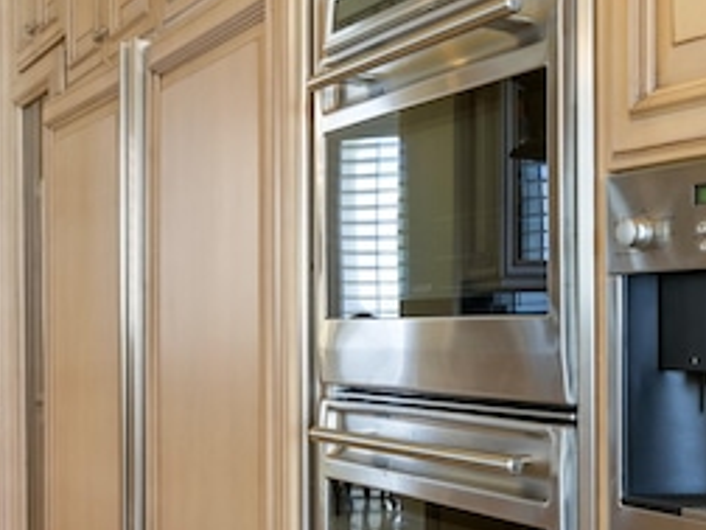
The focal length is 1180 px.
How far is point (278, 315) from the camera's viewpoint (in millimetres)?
1974

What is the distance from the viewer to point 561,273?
4.22 feet

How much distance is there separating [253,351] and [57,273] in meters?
1.43

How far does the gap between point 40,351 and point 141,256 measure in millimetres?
1339

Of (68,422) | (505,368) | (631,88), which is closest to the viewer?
(631,88)

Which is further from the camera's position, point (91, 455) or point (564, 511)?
point (91, 455)

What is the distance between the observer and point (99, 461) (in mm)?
2957

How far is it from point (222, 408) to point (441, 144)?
0.82 m

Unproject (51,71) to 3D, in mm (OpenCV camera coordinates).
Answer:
(-816, -529, 3476)

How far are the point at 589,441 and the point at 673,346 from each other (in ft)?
0.48

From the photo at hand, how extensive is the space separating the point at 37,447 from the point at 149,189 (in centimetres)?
158

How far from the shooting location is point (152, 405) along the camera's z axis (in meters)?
2.54

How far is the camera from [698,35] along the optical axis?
110 cm

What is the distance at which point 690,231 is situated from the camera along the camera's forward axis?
110 cm

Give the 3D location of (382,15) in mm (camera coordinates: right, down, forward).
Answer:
(46, -351, 1703)

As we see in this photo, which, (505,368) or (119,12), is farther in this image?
(119,12)

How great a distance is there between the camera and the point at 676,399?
3.99ft

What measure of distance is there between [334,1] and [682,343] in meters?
0.90

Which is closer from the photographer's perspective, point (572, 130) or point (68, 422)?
point (572, 130)

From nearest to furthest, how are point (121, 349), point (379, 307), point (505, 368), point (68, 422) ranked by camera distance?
point (505, 368) < point (379, 307) < point (121, 349) < point (68, 422)

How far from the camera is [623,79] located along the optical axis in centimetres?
120

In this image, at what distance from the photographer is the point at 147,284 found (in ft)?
8.47

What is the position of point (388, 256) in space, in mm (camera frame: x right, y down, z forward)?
(53, -12, 1730)
